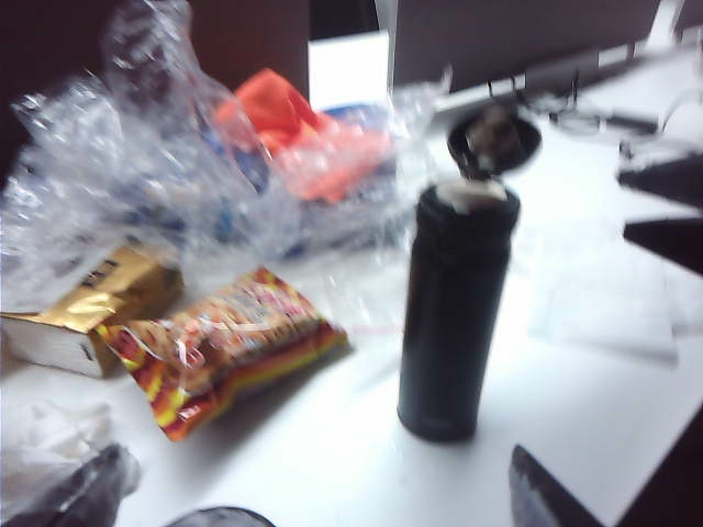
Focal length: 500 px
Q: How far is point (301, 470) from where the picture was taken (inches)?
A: Maybe 14.4 in.
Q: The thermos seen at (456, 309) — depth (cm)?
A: The camera is 30.8 cm from the thermos seen at (456, 309).
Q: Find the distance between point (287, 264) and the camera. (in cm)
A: Around 56.8 cm.
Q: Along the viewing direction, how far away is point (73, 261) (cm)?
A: It's roughly 47.9 cm from the lens.
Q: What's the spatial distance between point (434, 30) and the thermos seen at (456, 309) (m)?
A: My estimate is 0.820 m.
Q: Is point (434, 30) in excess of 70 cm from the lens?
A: Yes
